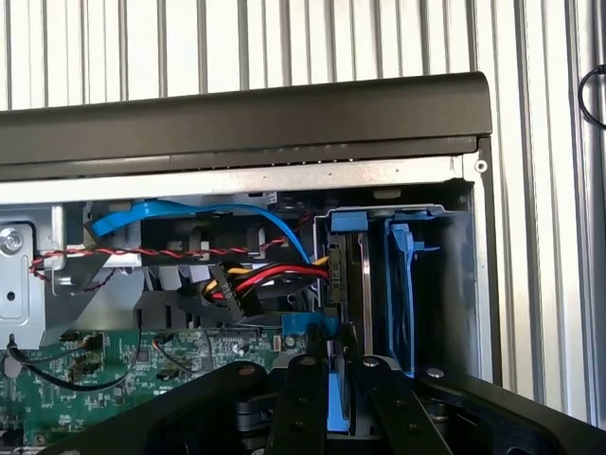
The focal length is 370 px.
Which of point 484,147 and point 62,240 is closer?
point 484,147

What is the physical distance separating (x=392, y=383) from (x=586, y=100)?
0.34 meters

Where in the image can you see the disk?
(343, 323)

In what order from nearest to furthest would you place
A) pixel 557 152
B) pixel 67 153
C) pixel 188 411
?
pixel 188 411, pixel 67 153, pixel 557 152

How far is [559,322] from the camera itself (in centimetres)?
31.1

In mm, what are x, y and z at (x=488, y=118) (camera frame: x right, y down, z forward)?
(76, -46, 152)

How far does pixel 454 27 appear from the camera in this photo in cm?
32.6

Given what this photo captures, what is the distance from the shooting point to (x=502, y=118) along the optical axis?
32.0 cm

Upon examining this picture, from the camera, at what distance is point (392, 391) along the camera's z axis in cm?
8.8

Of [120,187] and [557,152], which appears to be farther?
[557,152]

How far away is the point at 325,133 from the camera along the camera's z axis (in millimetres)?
160

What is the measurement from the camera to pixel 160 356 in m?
0.33

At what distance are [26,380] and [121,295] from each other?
4.68 inches

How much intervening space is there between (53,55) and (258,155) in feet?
1.12

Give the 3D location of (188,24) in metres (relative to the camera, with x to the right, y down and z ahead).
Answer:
(-0.109, -0.199, 0.355)

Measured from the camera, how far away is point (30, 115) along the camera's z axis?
180 mm

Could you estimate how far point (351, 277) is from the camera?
0.18 meters

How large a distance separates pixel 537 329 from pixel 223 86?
35.2cm
